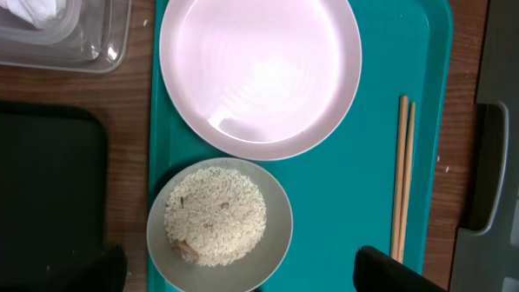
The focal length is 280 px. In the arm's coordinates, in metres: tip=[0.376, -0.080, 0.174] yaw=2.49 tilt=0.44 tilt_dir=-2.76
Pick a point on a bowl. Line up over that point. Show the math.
Bowl: pixel (218, 282)
Going straight down, the gripper lands at: (197, 179)
Error right in the image ~ 0.018 m
Error up in the image ~ -0.091 m
Image right, in the arm's axes = (cos(yaw), sin(yaw)) = (cos(2.49), sin(2.49)) = (-0.795, 0.606)
Image up, in the arm's axes = (-sin(yaw), cos(yaw)) = (-0.606, -0.795)
Move = error right * image right + error up * image up = 0.018 * (-0.795, 0.606) + (-0.091) * (-0.606, -0.795) = (0.041, 0.083) m
Goal = tip + move = (0.376, -0.080) + (0.041, 0.083) = (0.417, 0.003) m
Distance to move = sqrt(0.041**2 + 0.083**2) = 0.093 m
Lined up before moving (within 0.02 m)? 0.093 >= 0.02, so no
